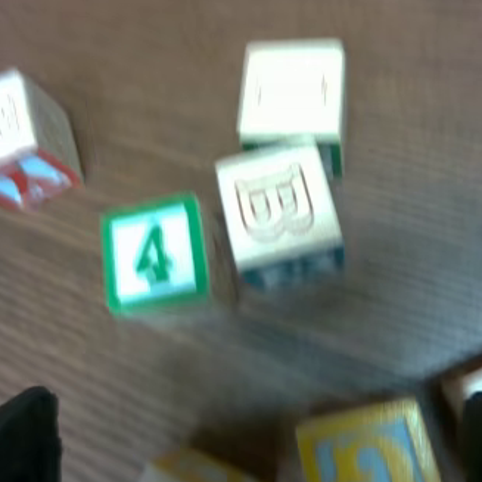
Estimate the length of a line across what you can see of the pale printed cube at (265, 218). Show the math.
True span: about 2.9 cm
Endpoints: (228, 228), (332, 202)
Span in the image = sqrt((332 - 228)^2 + (228 - 202)^2) = 107 px
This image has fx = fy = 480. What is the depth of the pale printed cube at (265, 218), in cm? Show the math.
Depth = focal length * true span / span in the image = 480 * 2.9 / 107 = 13.0 cm
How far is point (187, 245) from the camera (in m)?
0.131
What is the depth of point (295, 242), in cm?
12.6
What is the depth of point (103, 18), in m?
0.200
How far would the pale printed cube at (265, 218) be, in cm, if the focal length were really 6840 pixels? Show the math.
Depth = focal length * true span / span in the image = 6840 * 2.9 / 107 = 185.4 cm
